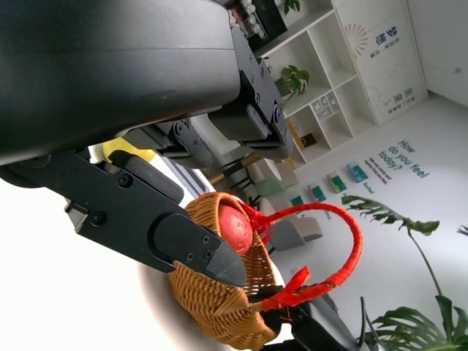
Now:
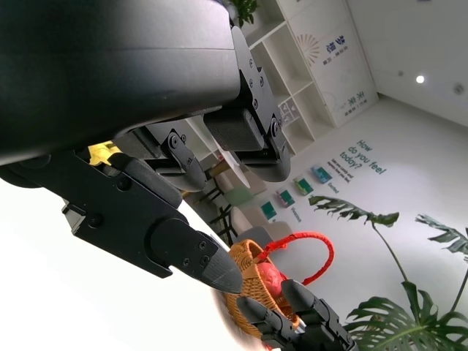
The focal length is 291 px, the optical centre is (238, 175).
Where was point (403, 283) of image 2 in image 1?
[437, 297]
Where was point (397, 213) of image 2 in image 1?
[437, 222]
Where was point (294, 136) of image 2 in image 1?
[331, 131]
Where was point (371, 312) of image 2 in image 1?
[398, 322]
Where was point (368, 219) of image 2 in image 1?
[404, 224]
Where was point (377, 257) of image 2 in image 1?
[409, 264]
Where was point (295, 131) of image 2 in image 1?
[332, 126]
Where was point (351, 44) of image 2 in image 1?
[403, 37]
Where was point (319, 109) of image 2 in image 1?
[361, 104]
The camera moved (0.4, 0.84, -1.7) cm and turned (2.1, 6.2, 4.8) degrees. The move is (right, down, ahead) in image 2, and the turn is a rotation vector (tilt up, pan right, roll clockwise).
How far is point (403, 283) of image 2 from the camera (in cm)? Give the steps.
In image 1: (437, 297)
Lens distortion: small
Without the rotation = (437, 297) rotated by (-2.1, -6.2, -4.8) degrees = (405, 286)
Shift in y = 286 - 283 = 3 px, too small to triangulate
Depth ≈ 151.3 cm
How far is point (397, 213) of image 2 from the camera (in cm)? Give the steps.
In image 1: (437, 222)
Lens distortion: small
Without the rotation = (437, 222) rotated by (-2.1, -6.2, -4.8) degrees = (398, 215)
Shift in y = 215 - 213 = 2 px, too small to triangulate
Depth ≈ 200.0 cm
